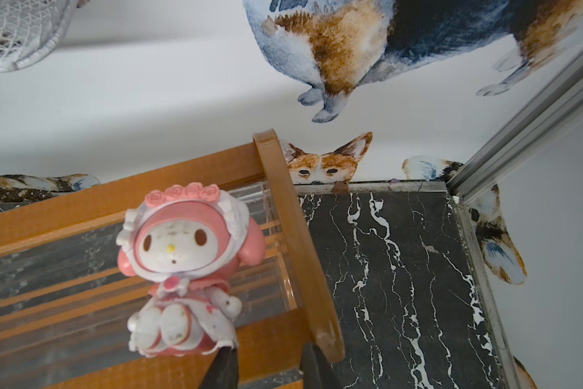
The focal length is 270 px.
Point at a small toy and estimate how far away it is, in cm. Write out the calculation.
Position in the image: (190, 234)
Edge pixels: (139, 276), (263, 259)
Size in the image = sqrt((263 - 139)^2 + (276 - 259)^2) = 125 px
Actual size ≈ 4.6 cm
Depth = focal length * actual size / size in the image = 270 * 4.6 / 125 = 9.9 cm
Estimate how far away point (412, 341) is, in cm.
36.8
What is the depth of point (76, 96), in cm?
32.1
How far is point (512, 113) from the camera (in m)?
0.35
